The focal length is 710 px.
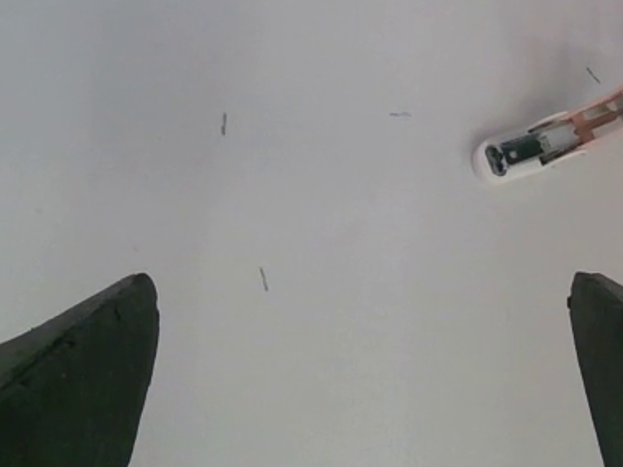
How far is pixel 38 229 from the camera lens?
35.9 cm

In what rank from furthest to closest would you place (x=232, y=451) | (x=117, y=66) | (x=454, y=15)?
(x=454, y=15) > (x=117, y=66) > (x=232, y=451)

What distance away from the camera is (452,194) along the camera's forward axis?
40.1 cm

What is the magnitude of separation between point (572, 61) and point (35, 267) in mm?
334

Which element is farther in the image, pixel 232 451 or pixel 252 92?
pixel 252 92

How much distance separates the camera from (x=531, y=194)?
1.345ft

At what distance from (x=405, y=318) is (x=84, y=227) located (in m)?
0.171

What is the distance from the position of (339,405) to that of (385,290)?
0.212 ft

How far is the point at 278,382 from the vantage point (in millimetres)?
363

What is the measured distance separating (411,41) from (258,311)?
0.184 meters

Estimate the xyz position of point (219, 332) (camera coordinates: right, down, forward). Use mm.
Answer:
(-45, 49, 363)

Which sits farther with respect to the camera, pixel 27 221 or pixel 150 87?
pixel 150 87

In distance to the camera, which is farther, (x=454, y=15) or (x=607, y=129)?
(x=454, y=15)

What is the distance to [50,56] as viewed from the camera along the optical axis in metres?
0.379

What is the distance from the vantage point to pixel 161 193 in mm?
374

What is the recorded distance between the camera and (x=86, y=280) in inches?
14.09

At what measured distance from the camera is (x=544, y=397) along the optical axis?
0.385 m

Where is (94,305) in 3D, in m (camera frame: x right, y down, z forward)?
(-0.037, 0.012, 0.125)

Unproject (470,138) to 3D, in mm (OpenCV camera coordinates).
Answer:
(95, -56, 411)

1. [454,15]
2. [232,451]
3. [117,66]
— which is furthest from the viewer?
[454,15]

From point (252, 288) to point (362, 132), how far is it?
0.108 meters

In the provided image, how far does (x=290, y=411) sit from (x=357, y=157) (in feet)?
0.463

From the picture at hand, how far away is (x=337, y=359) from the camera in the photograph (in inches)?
14.58
